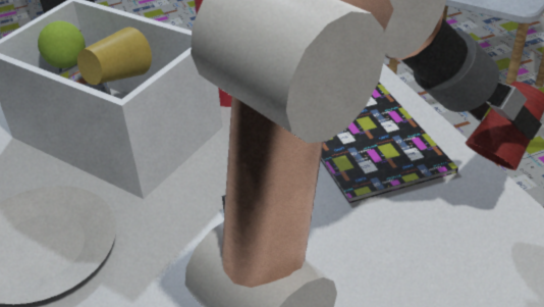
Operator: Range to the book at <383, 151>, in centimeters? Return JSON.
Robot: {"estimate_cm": 100.2}
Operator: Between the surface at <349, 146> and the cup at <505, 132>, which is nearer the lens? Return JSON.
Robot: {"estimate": "cup at <505, 132>"}
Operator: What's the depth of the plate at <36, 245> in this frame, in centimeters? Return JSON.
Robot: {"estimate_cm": 88.7}
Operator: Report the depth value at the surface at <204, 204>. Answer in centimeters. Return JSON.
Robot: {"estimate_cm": 94.3}
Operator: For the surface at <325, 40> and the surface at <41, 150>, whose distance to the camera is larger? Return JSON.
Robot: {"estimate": "surface at <41, 150>"}
